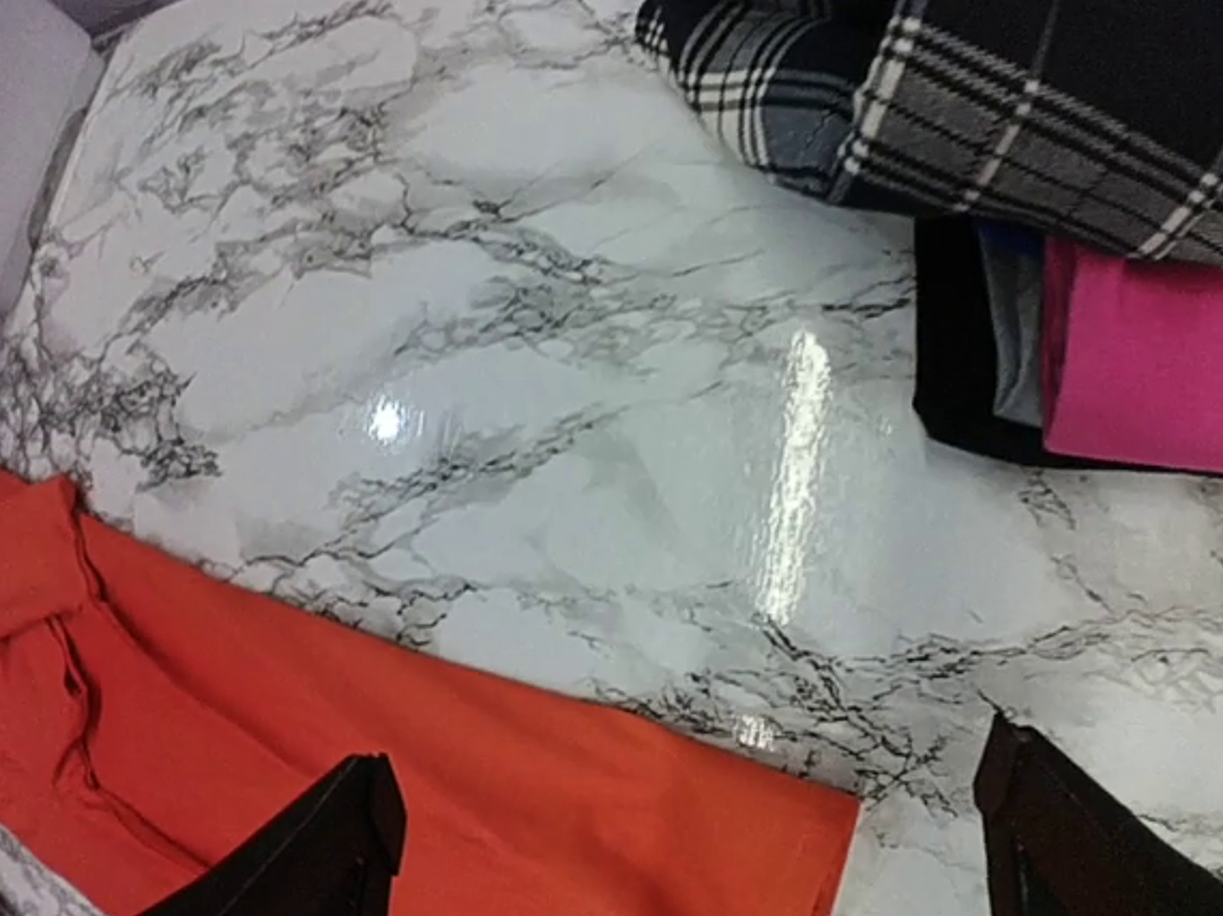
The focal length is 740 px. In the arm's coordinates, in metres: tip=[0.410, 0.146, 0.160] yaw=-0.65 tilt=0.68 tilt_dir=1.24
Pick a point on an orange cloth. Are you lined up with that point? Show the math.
Orange cloth: at (172, 704)
Going straight down, the gripper lands at: (781, 662)
Gap right in the image: about -0.294 m
Gap up in the image: about -0.045 m
Image right, in the arm's axes = (cos(yaw), sin(yaw)) = (cos(-0.65), sin(-0.65)) = (0.796, -0.605)
Image up, in the arm's axes = (-sin(yaw), cos(yaw)) = (0.605, 0.796)
Move = gap right * image right + gap up * image up = -0.294 * (0.796, -0.605) + (-0.045) * (0.605, 0.796) = (-0.261, 0.142) m
New position = tip + move = (0.410, 0.146) + (-0.261, 0.142) = (0.149, 0.288) m
Length of the move = sqrt((-0.261)^2 + 0.142^2) = 0.297 m
Lined up (within 0.02 m)? 0.297 >= 0.02, so no
